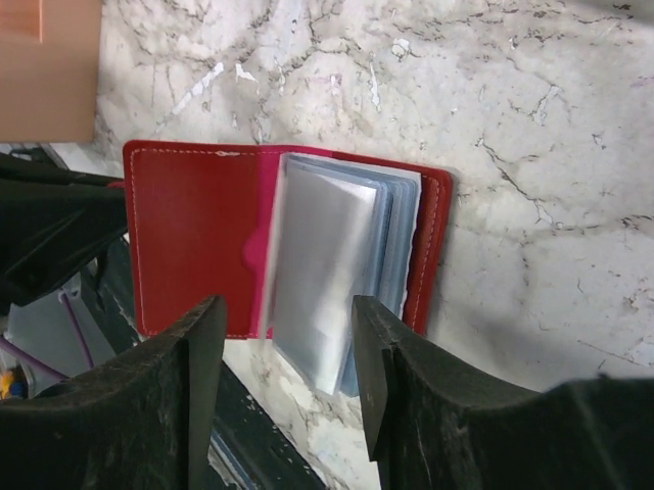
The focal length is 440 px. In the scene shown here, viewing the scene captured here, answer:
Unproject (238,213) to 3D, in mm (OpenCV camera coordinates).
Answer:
(-41, -14, 202)

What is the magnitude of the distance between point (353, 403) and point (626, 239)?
0.14 metres

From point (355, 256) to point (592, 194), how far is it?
0.251 feet

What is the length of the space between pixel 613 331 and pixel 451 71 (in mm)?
99

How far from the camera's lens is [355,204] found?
0.16 m

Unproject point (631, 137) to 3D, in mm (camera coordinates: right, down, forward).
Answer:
(85, -30, 126)

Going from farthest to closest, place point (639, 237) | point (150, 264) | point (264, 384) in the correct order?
point (264, 384), point (150, 264), point (639, 237)

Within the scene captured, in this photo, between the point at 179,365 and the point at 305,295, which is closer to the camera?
the point at 179,365

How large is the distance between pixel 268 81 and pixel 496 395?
19.4 centimetres

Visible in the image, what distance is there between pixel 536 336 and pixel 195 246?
147mm

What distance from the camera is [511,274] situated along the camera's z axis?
0.507 ft

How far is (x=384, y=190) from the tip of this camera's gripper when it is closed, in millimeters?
50

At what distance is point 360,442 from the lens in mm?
218

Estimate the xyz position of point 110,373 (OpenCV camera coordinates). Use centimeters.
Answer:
(-4.1, 2.4, 8.1)

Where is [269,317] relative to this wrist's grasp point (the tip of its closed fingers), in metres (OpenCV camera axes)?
(-0.015, 0.016, 0.065)

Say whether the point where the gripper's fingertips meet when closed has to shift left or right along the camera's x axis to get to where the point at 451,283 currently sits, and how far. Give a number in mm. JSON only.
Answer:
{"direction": "right", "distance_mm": 60}

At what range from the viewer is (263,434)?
10.90 inches

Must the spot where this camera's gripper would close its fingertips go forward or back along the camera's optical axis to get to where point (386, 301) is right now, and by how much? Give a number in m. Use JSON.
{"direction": "forward", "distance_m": 0.022}

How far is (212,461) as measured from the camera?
0.31m

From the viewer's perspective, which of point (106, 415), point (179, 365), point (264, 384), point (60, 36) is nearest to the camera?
point (106, 415)

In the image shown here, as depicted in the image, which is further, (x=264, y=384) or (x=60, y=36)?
(x=60, y=36)

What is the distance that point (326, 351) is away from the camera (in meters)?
0.18

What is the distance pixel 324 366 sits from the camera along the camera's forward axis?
18.4 centimetres

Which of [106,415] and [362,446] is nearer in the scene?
[106,415]

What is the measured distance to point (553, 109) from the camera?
5.42 inches

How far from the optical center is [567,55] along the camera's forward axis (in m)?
0.13

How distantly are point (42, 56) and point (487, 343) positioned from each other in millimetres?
362
